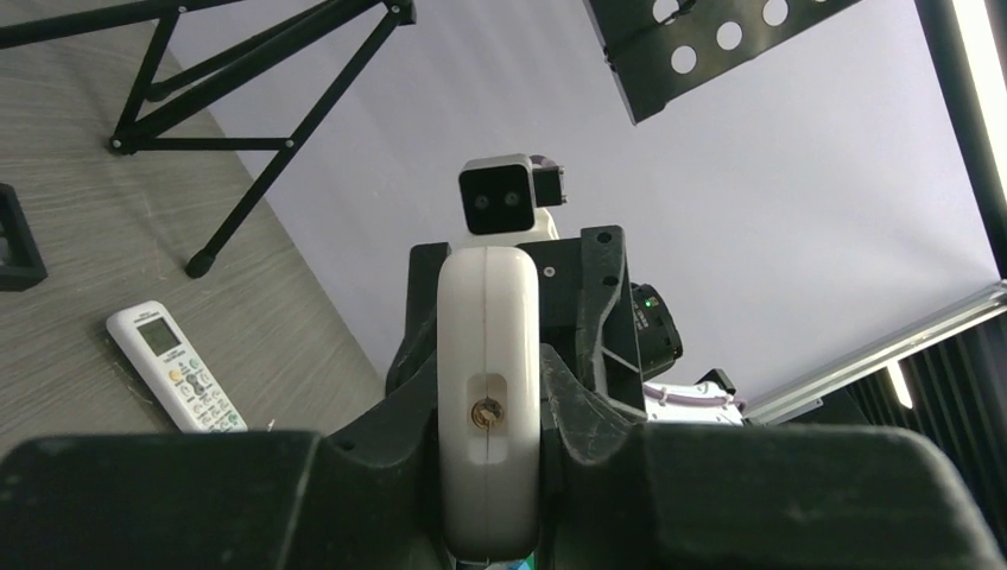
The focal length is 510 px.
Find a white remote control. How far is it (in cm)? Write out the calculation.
Location: (145, 331)
Edge pixels: (153, 391), (199, 357)
Apparent size = sqrt((199 - 153)**2 + (391 - 357)**2) = 57 px
Actual size ~ 4.3 cm
Depth = focal length * actual size / apparent size = 510 * 4.3 / 57 = 38.5 cm
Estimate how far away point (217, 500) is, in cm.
3.2
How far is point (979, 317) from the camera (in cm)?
80.7
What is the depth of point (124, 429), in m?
0.345
